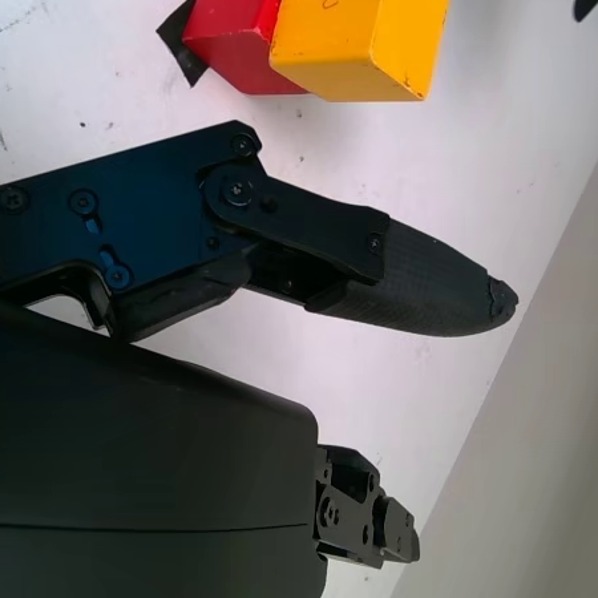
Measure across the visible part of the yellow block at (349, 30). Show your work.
Actual size ≈ 6.6 cm
Edge pixels: (275, 30), (441, 30)
Size in the image = 441 - 275 = 166 px
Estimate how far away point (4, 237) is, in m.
0.073
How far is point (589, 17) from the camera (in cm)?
66.0
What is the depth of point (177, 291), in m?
0.087
